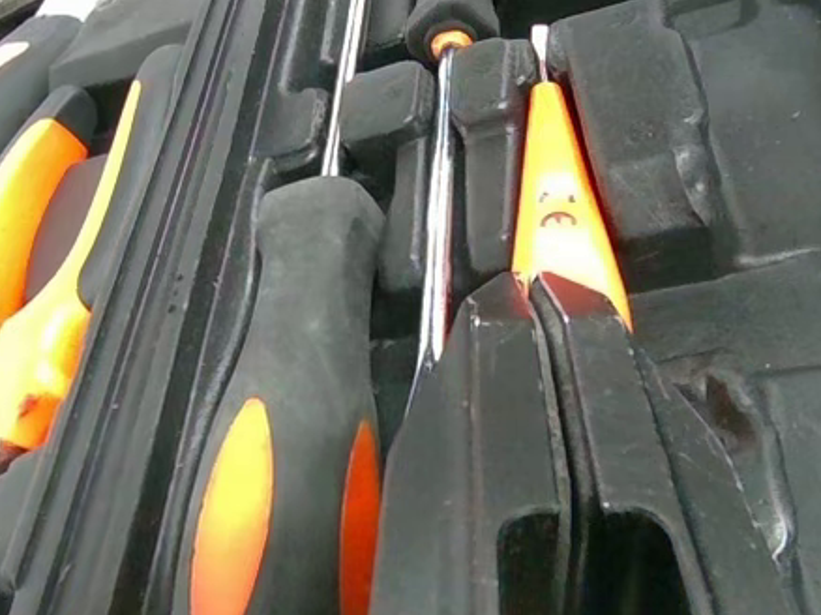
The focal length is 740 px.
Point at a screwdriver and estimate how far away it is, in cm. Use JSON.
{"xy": [278, 540], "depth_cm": 8.4}
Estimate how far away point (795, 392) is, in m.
0.098
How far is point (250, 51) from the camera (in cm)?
15.4
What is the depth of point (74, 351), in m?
0.122
